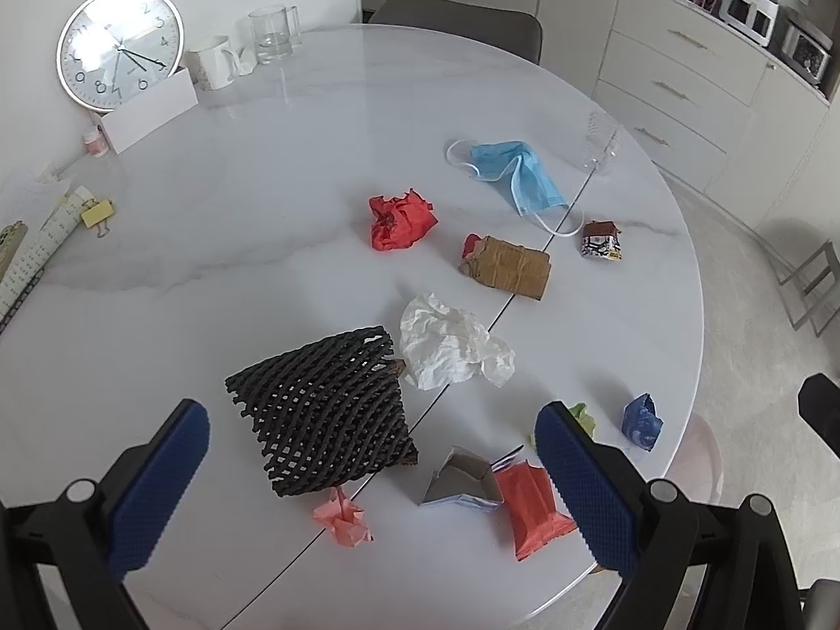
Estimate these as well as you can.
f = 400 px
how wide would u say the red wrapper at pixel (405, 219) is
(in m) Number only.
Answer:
0.070
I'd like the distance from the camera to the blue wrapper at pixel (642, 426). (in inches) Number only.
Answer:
11.7
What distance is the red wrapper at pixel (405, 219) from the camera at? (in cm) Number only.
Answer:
43.4
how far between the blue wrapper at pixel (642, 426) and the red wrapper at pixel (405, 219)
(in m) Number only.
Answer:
0.324
